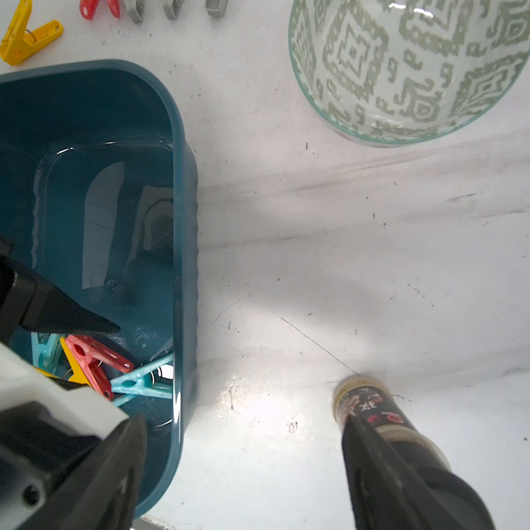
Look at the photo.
After the wrist spins the camera half a turn around its viewing axis, where would the yellow clothespin at (23, 43) be relative to the light blue clothespin at (132, 383): left or right? Return JSON. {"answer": "right"}
As seen from the camera, a string stretched from the gripper to the light blue clothespin at (132, 383) would run in which direction, right or left? Return JSON. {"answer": "left"}
The yellow clothespin at (23, 43) should sit in the middle of the final image. Adding canvas is not allowed, only trimming: which side, right or left? Return JSON. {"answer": "right"}
The red clothespin at (91, 352) should sit in the middle of the final image. Adding canvas is not allowed, only trimming: which side, right or left? Return JSON. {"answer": "right"}
